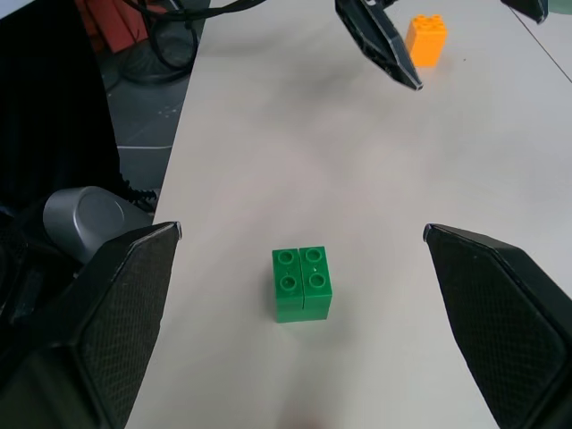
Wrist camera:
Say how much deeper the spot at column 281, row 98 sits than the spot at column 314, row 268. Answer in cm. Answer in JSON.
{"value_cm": 15.0}

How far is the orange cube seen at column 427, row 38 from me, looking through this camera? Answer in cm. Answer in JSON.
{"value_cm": 33.5}

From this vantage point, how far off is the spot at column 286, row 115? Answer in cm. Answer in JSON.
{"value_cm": 32.7}

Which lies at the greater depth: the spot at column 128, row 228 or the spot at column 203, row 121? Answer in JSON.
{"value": "spot at column 128, row 228"}

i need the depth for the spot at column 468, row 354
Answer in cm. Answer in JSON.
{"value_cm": 7.9}

